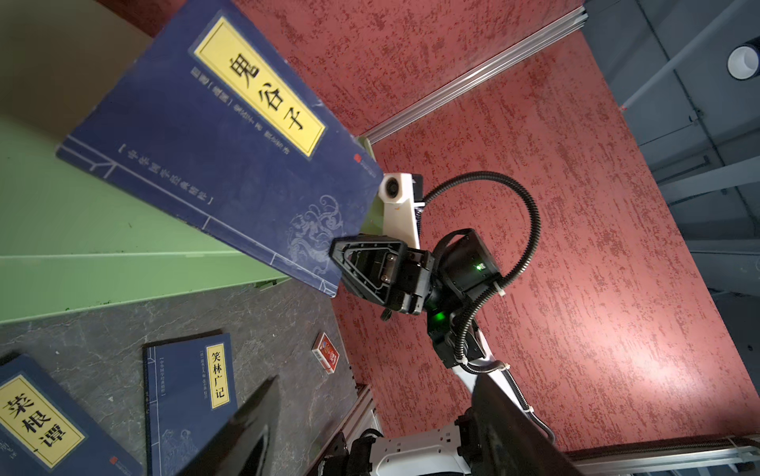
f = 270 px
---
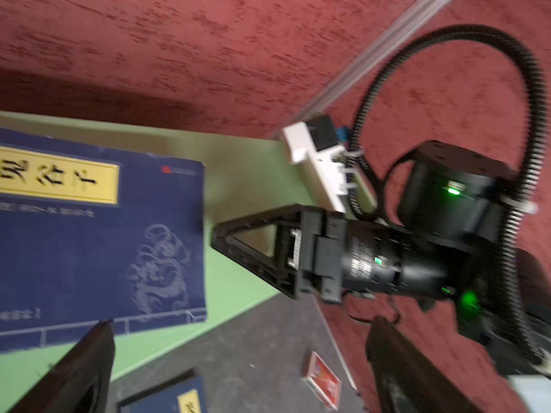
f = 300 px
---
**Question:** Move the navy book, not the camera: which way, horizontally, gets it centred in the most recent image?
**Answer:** right

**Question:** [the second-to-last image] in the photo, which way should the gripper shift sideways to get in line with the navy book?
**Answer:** left

